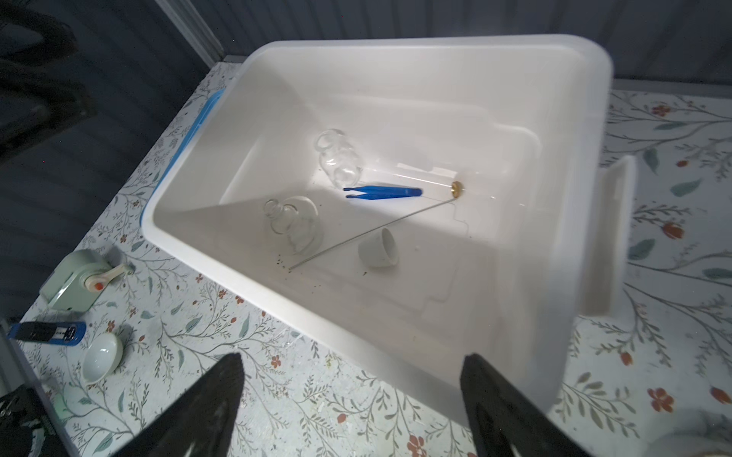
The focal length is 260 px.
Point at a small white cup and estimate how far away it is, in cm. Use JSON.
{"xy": [377, 248], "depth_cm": 32.1}
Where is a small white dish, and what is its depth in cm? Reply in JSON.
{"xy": [103, 356], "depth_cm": 39.1}
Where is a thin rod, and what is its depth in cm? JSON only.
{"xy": [410, 214], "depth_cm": 34.1}
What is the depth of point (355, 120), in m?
0.322
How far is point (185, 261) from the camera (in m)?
0.201
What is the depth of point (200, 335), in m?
0.371
